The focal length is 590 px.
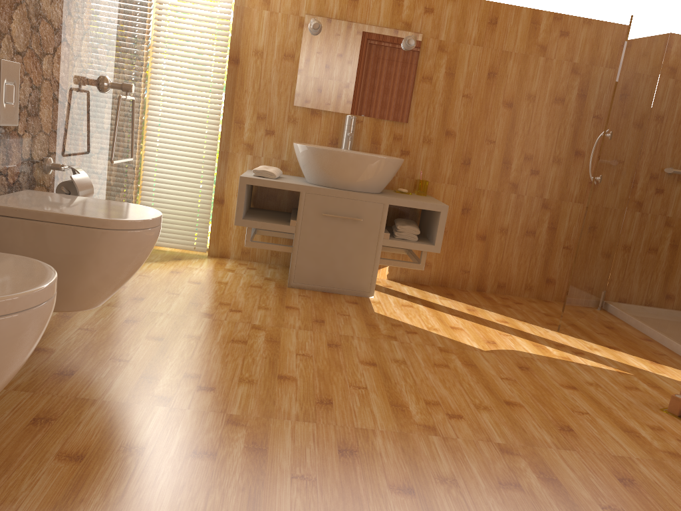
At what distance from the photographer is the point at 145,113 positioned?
11.5 feet

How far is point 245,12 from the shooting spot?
3406mm

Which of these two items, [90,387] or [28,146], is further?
[28,146]

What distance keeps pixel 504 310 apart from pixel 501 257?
1.54 ft

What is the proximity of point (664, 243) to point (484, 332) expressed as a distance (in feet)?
5.60

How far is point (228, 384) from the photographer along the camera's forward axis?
6.47 ft

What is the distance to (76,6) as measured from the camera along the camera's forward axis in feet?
7.59

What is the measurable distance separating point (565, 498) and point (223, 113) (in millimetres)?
2767

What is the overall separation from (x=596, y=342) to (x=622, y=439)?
3.85 ft

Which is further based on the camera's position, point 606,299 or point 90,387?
point 606,299

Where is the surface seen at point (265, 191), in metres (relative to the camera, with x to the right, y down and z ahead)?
(-0.46, -0.39, 3.63)

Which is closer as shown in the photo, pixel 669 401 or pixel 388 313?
pixel 669 401

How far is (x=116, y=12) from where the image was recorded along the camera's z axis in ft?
9.11

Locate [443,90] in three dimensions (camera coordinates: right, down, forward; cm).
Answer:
(62, -99, 356)

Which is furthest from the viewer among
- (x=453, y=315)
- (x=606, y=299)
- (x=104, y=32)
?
(x=606, y=299)

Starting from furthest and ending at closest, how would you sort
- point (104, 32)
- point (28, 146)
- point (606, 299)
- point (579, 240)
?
point (606, 299) > point (579, 240) > point (104, 32) > point (28, 146)

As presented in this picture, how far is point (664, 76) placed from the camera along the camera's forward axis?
362 centimetres

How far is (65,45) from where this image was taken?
2.26 meters

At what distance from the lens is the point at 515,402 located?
7.13ft

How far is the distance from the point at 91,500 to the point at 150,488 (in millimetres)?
129

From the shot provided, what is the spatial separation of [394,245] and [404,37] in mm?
1255

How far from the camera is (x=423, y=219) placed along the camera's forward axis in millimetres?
3604

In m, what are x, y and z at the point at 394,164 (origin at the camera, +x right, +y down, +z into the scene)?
(0.29, -0.50, 3.20)
